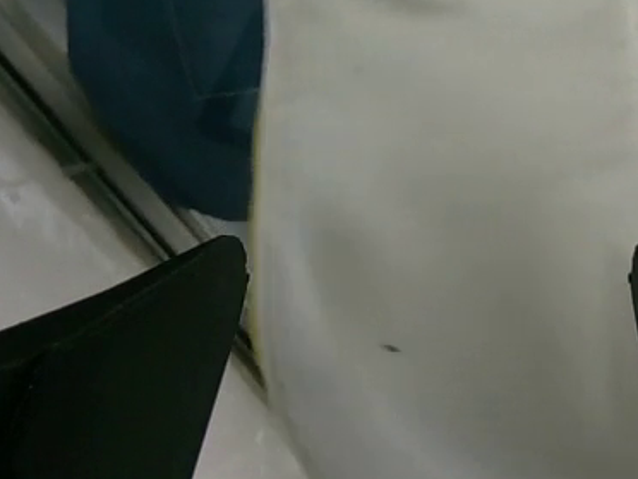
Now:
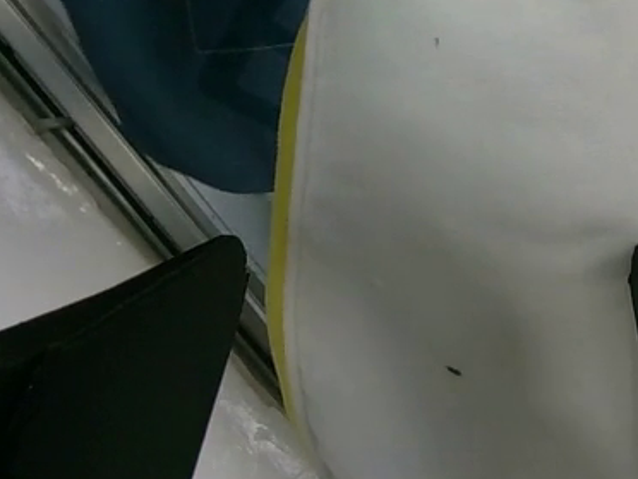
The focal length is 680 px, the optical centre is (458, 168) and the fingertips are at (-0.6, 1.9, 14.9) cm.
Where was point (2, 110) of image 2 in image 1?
[39, 158]
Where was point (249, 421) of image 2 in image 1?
[255, 422]
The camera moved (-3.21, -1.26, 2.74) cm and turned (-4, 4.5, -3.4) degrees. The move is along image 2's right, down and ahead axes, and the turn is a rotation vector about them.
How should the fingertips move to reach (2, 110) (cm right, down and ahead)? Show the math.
Same point in image 1: (39, 158)
Lens distortion: small
Without the rotation = (39, 158) rotated by (4, -4.5, 3.4) degrees = (-38, 81)
Shift in x = -38 - 2 = -40 px
Pixels from centre = -38 - 458 = -496 px
Depth = (focal length × move right - pixels from centre × move ahead) / shift = (680 × (-3.21) - (-496) × 2.74) / (-40) = (-2182.8 - (-1359.04)) / (-40) = -823.76 / (-40) = 20.6 cm
Right of the camera ≈ -14.0 cm
Down from the camera ≈ -1.8 cm
From the fingertips = (right, down, depth) - fingertips = (-14.0, -1.8, 20.6) - (-0.6, 1.9, 14.9) = (-13.4, -3.7, 5.7) cm
Between the fingers? no
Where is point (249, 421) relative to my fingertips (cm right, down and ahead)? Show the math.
Same point in image 1: (255, 422)
Lens distortion: small
Without the rotation = (255, 422) rotated by (4, -4.5, 3.4) degrees = (187, 361)
Shift in x = 187 - 249 = -62 px
Pixels from centre = 187 - 458 = -271 px
Depth = (focal length × move right - pixels from centre × move ahead) / shift = (680 × (-3.21) - (-271) × 2.74) / (-62) = (-2182.8 - (-742.54)) / (-62) = -1440.26 / (-62) = 23.2 cm
Right of the camera = (x - centre x) × depth / focal length = (249 - 458) × 23.2 / 680 = -7.1 cm
Down from the camera = (y - centre y) × depth / focal length = (421 - 168) × 23.2 / 680 = 8.6 cm
From the fingertips = (right, down, depth) - fingertips = (-7.1, 8.6, 23.2) - (-0.6, 1.9, 14.9) = (-6.5, 6.7, 8.3) cm
Between the fingers? no
